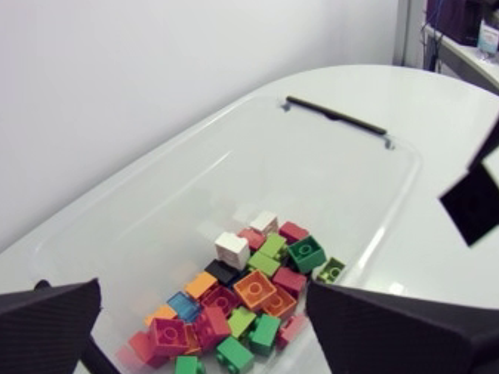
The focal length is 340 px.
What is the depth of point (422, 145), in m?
0.51
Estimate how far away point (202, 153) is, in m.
0.29
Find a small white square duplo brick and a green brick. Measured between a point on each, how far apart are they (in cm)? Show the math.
Small white square duplo brick: pixel (231, 243), depth: about 35.3 cm
Green brick: pixel (234, 355), depth: about 28.6 cm
Difference in the image plane: about 9.8 cm
Depth difference = 35.3 - 28.6 = 6.7 cm
Straight-line distance = sqrt(difference in the image plane^2 + depth difference^2) = sqrt(9.8^2 + 6.7^2) = 11.9 cm
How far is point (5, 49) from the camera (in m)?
0.36
